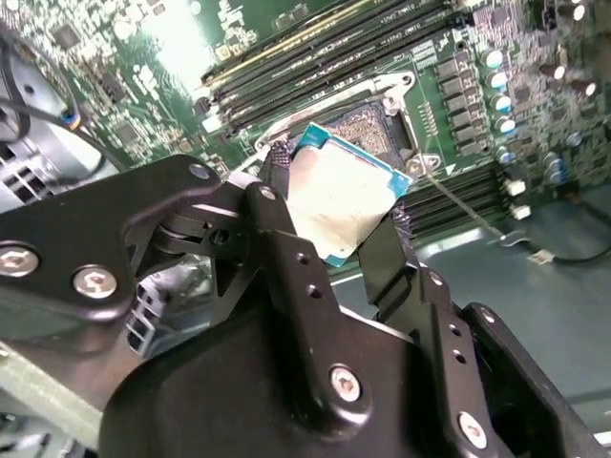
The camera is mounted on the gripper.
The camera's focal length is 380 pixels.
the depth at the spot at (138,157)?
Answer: 24.9 centimetres
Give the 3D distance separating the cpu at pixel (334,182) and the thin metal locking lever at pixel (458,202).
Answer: 14.7 centimetres
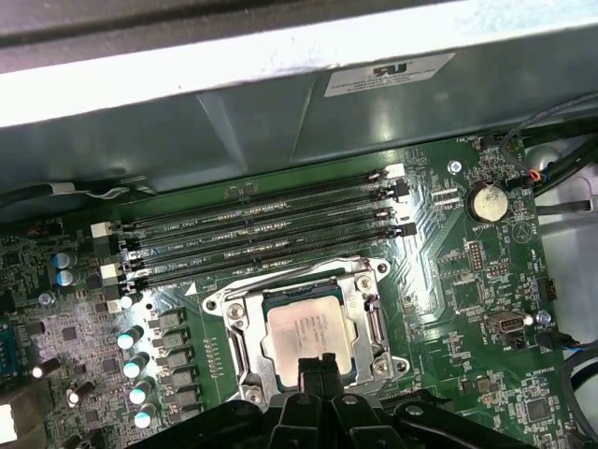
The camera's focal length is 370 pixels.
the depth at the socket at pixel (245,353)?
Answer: 19.4 centimetres
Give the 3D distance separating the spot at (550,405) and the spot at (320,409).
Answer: 18.6 centimetres
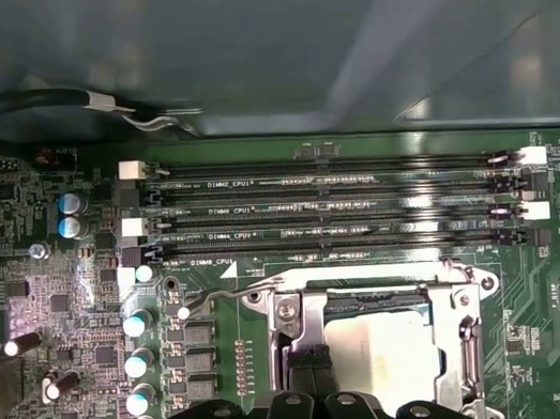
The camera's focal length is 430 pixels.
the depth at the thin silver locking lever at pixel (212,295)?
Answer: 16.5 centimetres
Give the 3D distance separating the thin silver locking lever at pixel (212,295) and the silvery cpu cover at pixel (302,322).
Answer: 3.6 centimetres
